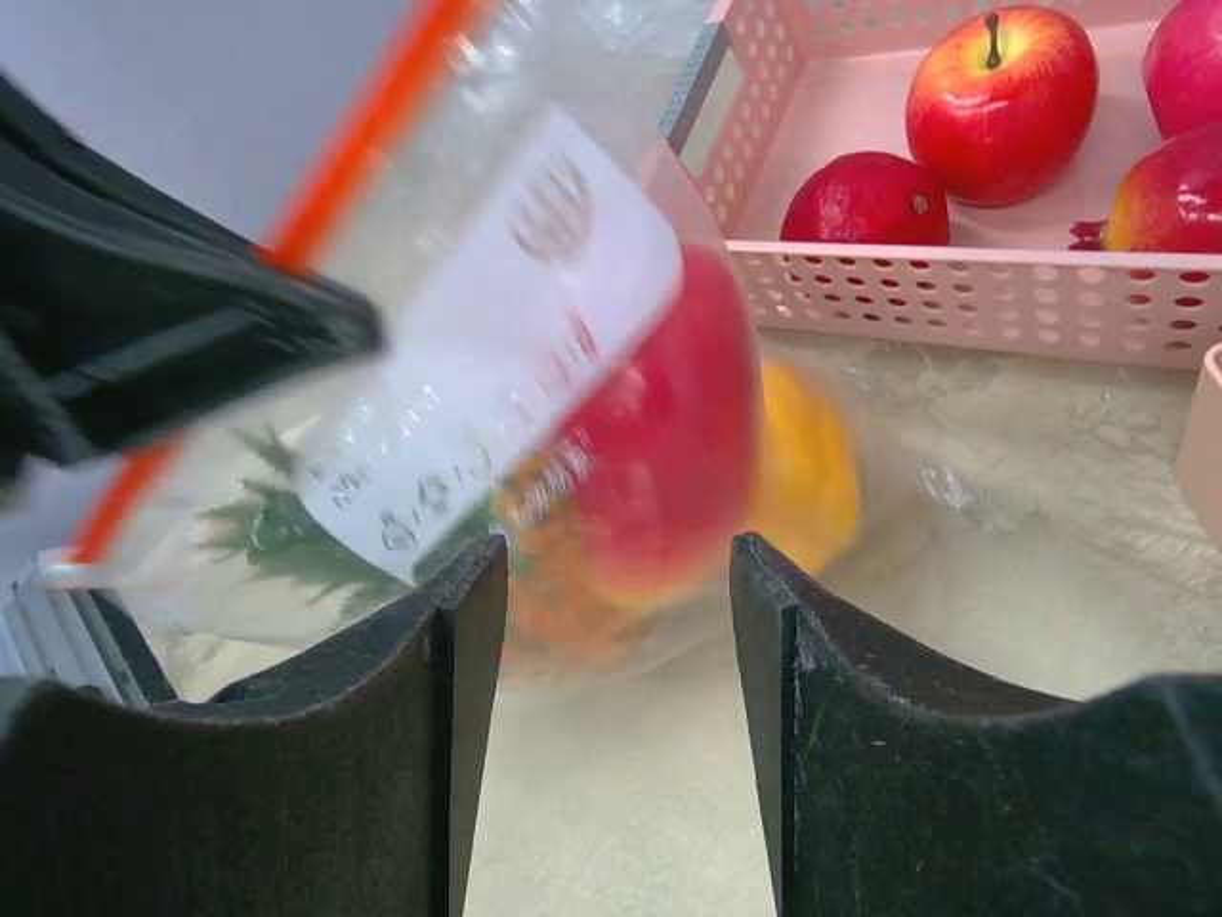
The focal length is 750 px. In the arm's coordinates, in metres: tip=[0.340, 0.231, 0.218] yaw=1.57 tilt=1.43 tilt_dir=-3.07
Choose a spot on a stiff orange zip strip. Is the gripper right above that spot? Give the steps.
Stiff orange zip strip: pixel (396, 96)
Spot straight below the gripper: (860, 722)
Offset right in the image ≈ -0.032 m
Offset up in the image ≈ 0.103 m
Image right, in the arm's axes = (cos(yaw), sin(yaw)) = (cos(1.57), sin(1.57)) = (0.001, 1.000)
Image up, in the arm's axes = (-sin(yaw), cos(yaw)) = (-1.000, 0.001)
Move = offset right × image right + offset up × image up = -0.032 × (0.001, 1.000) + 0.103 × (-1.000, 0.001) = (-0.103, -0.032) m
Goal = tip + move = (0.340, 0.231) + (-0.103, -0.032) = (0.237, 0.199) m
Length of the move = √((-0.103)² + (-0.032)²) = 0.108 m
Lined up (within 0.02 m)? 0.108 ≥ 0.02, so no
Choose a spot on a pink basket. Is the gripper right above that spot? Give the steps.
Pink basket: pixel (829, 65)
Spot straight below the gripper: (860, 722)
Offset right in the image ≈ 0.048 m (measured parallel to the ground, though from here the point appears left of the landing spot)
Offset up in the image ≈ 0.377 m
Image right, in the arm's axes = (cos(yaw), sin(yaw)) = (cos(1.57), sin(1.57)) = (0.001, 1.000)
Image up, in the arm's axes = (-sin(yaw), cos(yaw)) = (-1.000, 0.001)
Move = offset right × image right + offset up × image up = 0.048 × (0.001, 1.000) + 0.377 × (-1.000, 0.001) = (-0.377, 0.048) m
Goal = tip + move = (0.340, 0.231) + (-0.377, 0.048) = (-0.037, 0.279) m
Length of the move = √((-0.377)² + 0.048²) = 0.380 m
Lined up (within 0.02 m)? 0.380 ≥ 0.02, so no
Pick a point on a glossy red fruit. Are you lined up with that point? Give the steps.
Glossy red fruit: pixel (867, 199)
Spot straight below the gripper: (860, 722)
Offset right in the image ≈ 0.054 m
Offset up in the image ≈ 0.196 m
Image right, in the arm's axes = (cos(yaw), sin(yaw)) = (cos(1.57), sin(1.57)) = (0.001, 1.000)
Image up, in the arm's axes = (-sin(yaw), cos(yaw)) = (-1.000, 0.001)
Move = offset right × image right + offset up × image up = 0.054 × (0.001, 1.000) + 0.196 × (-1.000, 0.001) = (-0.196, 0.054) m
Goal = tip + move = (0.340, 0.231) + (-0.196, 0.054) = (0.144, 0.285) m
Length of the move = √((-0.196)² + 0.054²) = 0.203 m
Lined up (within 0.02 m)? 0.203 ≥ 0.02, so no
